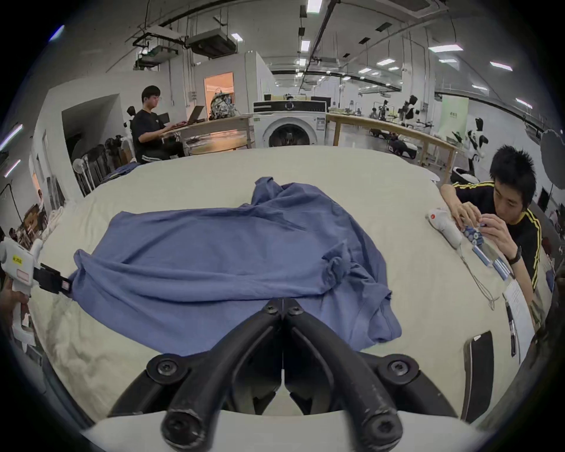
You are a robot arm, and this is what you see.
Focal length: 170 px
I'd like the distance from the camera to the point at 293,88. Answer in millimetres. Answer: 5764 millimetres
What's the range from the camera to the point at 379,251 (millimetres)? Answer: 268 millimetres
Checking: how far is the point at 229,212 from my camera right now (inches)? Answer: 13.5 inches
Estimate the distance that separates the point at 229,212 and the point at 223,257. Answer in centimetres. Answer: 10.9 centimetres
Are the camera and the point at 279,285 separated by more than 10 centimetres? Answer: Yes
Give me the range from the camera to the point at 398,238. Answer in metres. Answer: 0.288 metres
